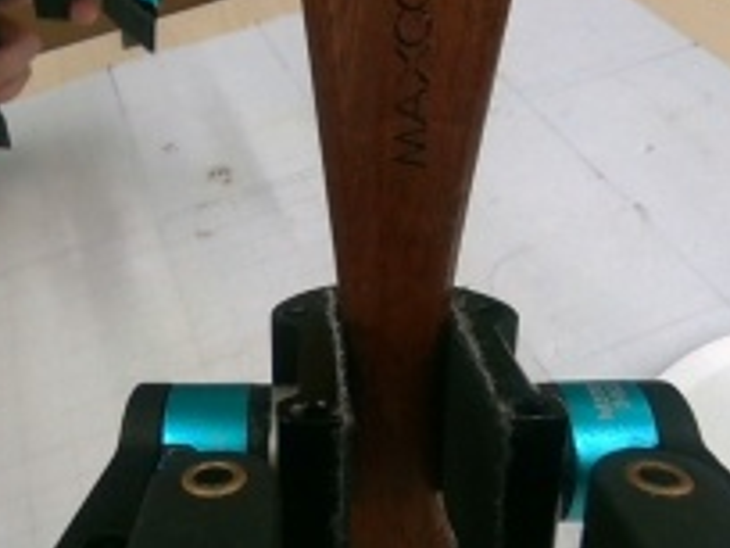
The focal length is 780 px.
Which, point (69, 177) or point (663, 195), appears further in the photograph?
point (69, 177)

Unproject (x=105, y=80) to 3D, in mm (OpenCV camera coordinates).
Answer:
(-199, -148, 593)

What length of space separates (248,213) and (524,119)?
0.607ft

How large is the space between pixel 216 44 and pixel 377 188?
1.857 feet

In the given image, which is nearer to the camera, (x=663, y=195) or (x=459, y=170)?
(x=459, y=170)

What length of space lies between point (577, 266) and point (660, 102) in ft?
0.514

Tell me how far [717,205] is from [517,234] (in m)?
0.107

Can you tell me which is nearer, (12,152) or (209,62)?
(12,152)

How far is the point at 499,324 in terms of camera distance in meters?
0.095

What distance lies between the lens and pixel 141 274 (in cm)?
44.0

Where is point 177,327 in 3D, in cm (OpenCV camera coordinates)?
(-10.0, 2.9, 40.8)

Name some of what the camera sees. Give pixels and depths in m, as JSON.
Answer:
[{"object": "handle", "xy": [409, 112], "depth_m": 0.079}]

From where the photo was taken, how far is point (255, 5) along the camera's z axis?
0.674 metres

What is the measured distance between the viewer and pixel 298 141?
1.688 feet

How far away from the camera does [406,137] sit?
0.263 feet

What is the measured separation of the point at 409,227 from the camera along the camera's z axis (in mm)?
85

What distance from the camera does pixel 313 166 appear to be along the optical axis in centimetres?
49.2

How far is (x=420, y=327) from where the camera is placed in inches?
3.61
